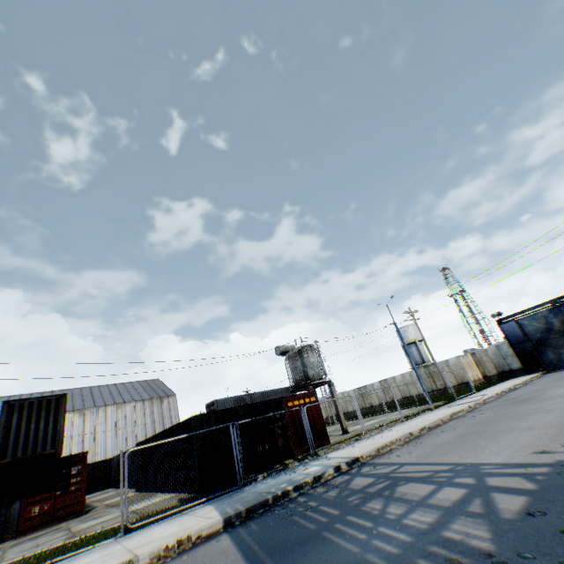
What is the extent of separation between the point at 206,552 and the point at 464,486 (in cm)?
531

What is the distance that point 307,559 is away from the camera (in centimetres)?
434

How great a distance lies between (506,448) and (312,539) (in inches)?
222

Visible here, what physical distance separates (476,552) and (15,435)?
62.6 ft

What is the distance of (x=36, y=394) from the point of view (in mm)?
50969

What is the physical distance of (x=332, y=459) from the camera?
1107 centimetres

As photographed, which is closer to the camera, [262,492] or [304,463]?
[262,492]

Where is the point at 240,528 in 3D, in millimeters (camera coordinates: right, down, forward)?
(-985, 5797, 6637)

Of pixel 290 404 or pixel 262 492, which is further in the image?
pixel 290 404

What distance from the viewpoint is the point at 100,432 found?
4466 centimetres

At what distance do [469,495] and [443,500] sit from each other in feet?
1.46

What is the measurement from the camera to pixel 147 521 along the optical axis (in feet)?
27.3

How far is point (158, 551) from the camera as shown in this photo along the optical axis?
6.17m

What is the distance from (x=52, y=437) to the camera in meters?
14.5

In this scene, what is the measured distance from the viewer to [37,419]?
1456cm

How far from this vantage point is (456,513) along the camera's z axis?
4.51 m

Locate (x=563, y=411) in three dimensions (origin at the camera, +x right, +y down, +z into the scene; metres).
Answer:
(9.52, 4.37, 9.54)

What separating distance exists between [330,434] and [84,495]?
1611 centimetres

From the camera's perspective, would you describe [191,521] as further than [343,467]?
No

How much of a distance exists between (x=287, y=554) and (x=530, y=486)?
13.9 ft

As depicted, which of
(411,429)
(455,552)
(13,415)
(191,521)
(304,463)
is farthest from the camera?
(13,415)

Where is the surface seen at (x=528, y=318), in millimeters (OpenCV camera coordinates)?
(26080, 3872, 29859)

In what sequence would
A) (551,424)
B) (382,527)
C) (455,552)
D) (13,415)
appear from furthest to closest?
(13,415), (551,424), (382,527), (455,552)
